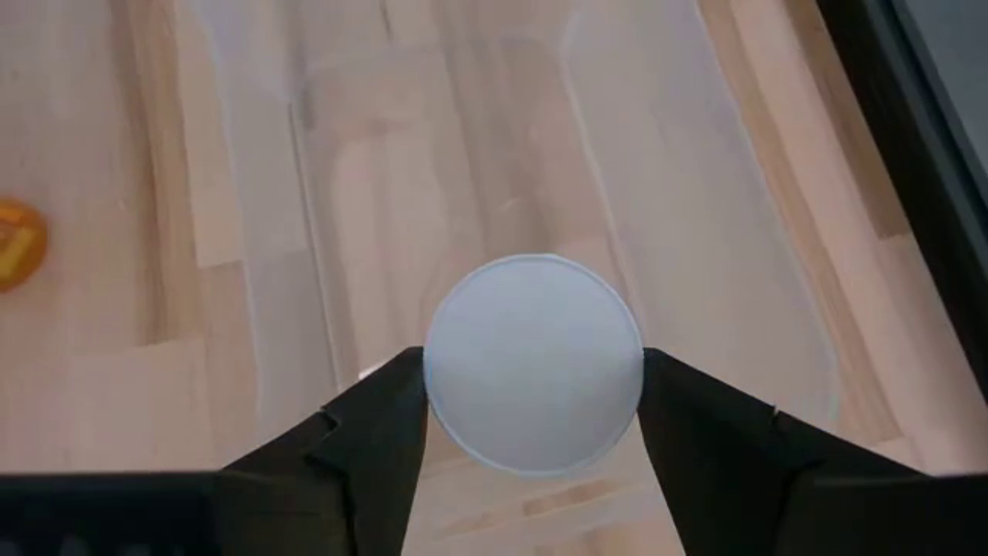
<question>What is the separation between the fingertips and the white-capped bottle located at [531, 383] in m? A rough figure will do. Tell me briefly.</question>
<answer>0.01 m in a straight line.</answer>
